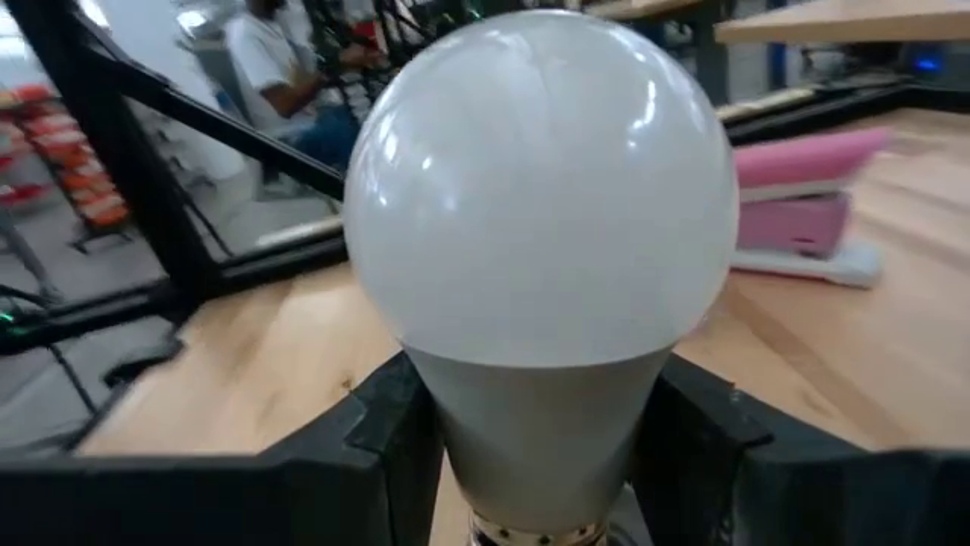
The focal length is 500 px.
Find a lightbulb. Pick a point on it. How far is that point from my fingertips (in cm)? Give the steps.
Where the fingertips would meet: at (532, 356), depth ≈ 10.9 cm
Lightbulb: at (540, 228), depth ≈ 5.7 cm
Forward = object depth - fingertip depth = 5.7 - 10.9 = -5.2 cm
Right of the fingertips ≈ -0.4 cm
Down from the fingertips ≈ -2.4 cm
Distance = √(forward² + right² + down²) = √((-5.2)² + (-0.4)² + (-2.4)²) = 5.7 cm
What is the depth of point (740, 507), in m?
0.059
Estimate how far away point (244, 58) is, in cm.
173.1
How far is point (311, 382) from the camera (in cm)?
29.8
